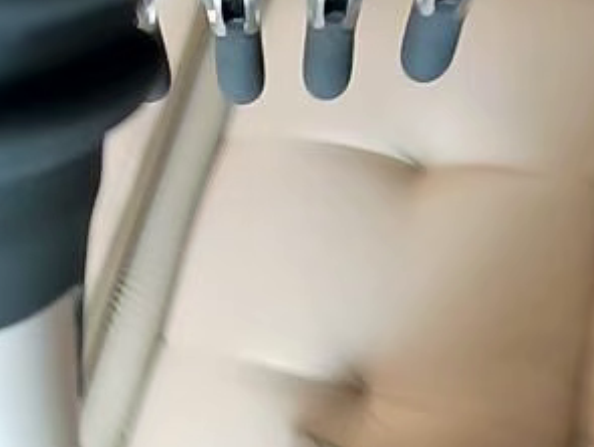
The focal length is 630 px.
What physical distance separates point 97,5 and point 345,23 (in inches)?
4.85

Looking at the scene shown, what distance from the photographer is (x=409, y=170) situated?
581 mm

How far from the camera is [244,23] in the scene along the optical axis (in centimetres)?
16.2

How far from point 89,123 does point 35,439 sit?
55 millimetres

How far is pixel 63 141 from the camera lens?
61mm

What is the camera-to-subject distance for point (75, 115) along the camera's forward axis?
60mm

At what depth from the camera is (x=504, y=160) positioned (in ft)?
1.881

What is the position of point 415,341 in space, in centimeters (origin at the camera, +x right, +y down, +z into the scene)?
(9.4, 9.6, 53.3)

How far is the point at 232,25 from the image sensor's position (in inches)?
6.39

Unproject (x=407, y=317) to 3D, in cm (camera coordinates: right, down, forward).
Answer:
(8.9, 7.7, 54.1)

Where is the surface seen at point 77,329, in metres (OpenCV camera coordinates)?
(-0.032, 0.016, 0.090)

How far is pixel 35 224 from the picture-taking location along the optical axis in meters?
0.069

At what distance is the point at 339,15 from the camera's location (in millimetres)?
169

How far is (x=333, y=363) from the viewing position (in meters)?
0.538
